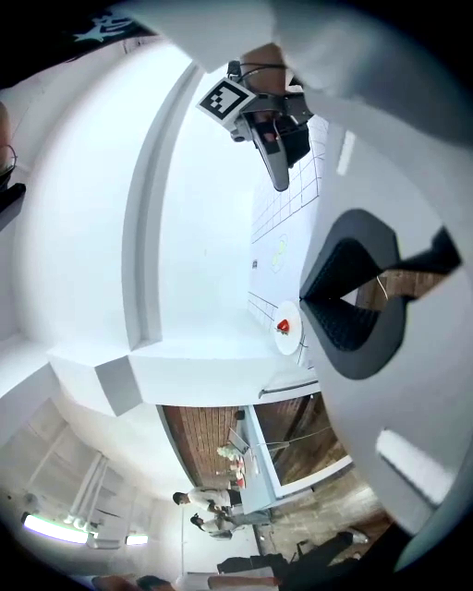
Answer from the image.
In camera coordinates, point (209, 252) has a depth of 0.819 metres.
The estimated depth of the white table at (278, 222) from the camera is 0.471 metres.
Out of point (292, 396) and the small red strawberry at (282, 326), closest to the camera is the small red strawberry at (282, 326).
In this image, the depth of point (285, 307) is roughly 0.401 metres.
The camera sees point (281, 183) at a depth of 0.166 metres.
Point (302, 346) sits 0.313 metres from the camera.
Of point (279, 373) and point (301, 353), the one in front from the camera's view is point (301, 353).
